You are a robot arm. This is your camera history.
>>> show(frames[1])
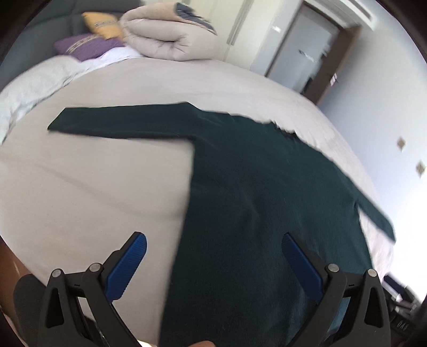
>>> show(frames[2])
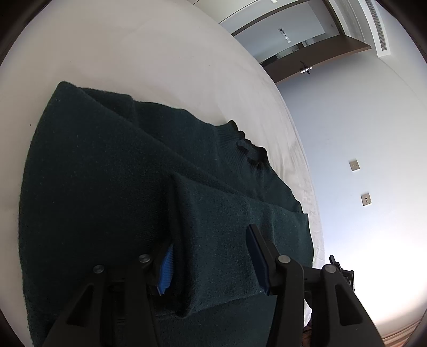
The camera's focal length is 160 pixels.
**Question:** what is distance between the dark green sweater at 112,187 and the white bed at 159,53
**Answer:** 20.0 centimeters

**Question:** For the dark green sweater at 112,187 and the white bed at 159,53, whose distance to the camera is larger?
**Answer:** The white bed

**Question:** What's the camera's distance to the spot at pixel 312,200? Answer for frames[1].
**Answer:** 27.2 centimeters

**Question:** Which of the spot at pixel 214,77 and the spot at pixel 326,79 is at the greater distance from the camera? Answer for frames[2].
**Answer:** The spot at pixel 326,79

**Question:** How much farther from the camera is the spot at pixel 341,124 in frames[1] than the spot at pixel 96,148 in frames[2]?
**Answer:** 143.0 centimeters

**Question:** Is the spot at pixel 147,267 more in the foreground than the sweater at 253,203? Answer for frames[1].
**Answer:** Yes

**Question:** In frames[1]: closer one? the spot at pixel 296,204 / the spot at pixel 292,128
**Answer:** The spot at pixel 296,204

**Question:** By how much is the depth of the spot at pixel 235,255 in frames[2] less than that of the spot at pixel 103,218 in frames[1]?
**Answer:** 3.4 centimeters

